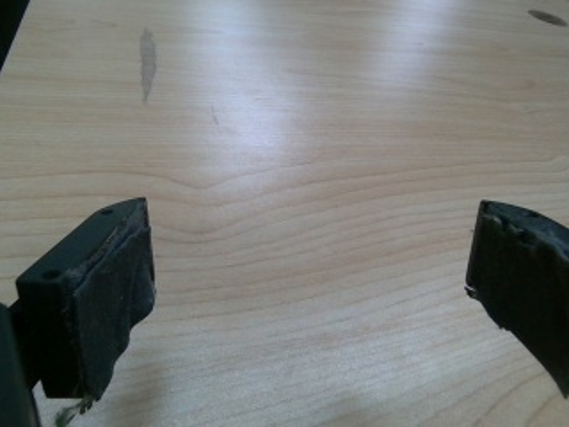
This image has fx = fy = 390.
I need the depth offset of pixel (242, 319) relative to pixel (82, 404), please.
Roughly 36 mm.
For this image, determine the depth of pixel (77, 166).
Pixel (77, 166) sits about 157 mm away.
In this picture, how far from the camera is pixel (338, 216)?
It's about 169 mm away.
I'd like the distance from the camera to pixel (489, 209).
Somewhere near 90 mm.
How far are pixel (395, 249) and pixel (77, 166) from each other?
My estimate is 137 mm.
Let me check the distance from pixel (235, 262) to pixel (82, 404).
My estimate is 66 mm.
